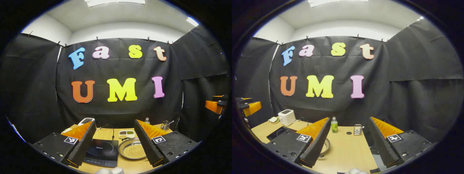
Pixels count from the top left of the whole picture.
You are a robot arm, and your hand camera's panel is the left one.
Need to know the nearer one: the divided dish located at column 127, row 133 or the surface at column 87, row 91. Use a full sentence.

Of the two, the divided dish located at column 127, row 133 and the surface at column 87, row 91, the one nearest the camera is the divided dish located at column 127, row 133.

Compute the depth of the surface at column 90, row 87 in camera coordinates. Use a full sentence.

The depth of the surface at column 90, row 87 is 86.4 centimeters.

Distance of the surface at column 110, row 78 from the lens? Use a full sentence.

In camera coordinates, the surface at column 110, row 78 has a depth of 88.9 centimeters.

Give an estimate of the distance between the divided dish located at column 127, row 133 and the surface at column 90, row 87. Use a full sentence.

The divided dish located at column 127, row 133 and the surface at column 90, row 87 are 69.3 centimeters apart.

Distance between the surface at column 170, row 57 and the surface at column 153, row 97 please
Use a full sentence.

As the crow flies, the surface at column 170, row 57 to the surface at column 153, row 97 is 71.4 centimeters.

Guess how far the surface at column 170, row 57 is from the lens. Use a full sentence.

The distance from the camera to the surface at column 170, row 57 is 84.6 centimeters.

